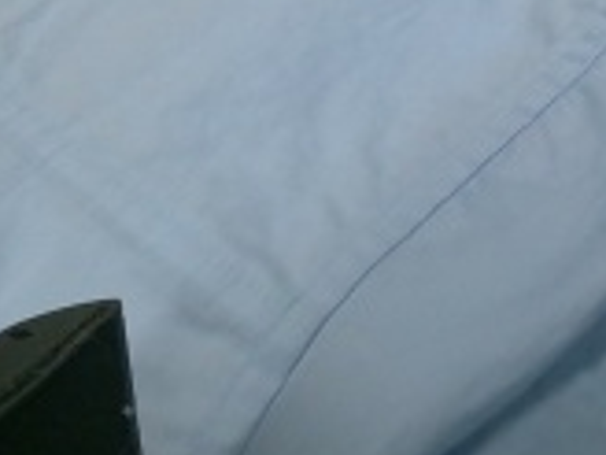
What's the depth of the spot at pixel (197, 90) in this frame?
roughly 0.156 m
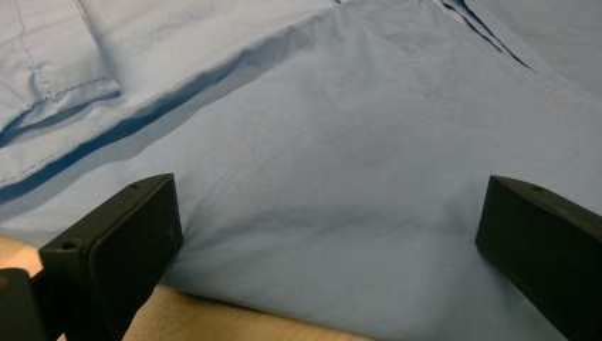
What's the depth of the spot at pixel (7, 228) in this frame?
roughly 0.102 m
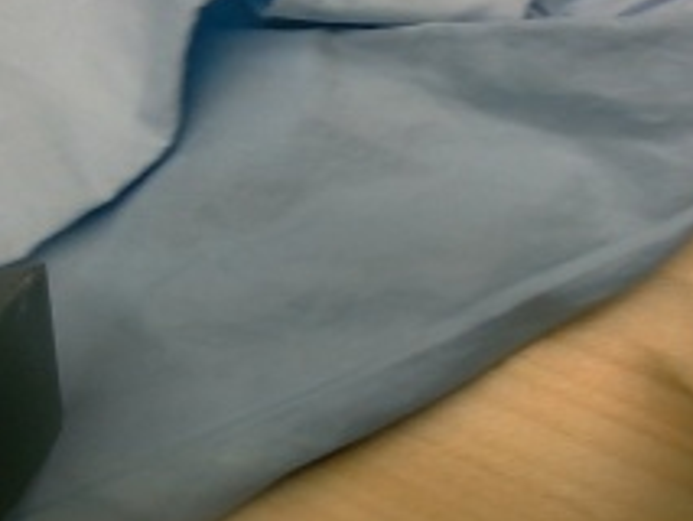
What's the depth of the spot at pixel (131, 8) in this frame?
roughly 0.113 m
